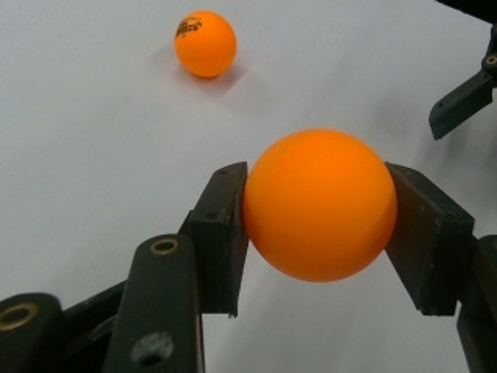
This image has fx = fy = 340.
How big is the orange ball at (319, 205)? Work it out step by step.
Physical size ≈ 4.0 cm
Edge pixels: (266, 151), (373, 259)
Size in the image = sqrt((373 - 266)^2 + (259 - 151)^2) = 152 px
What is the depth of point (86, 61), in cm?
22.0
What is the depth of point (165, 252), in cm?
7.1
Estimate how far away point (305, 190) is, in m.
0.08
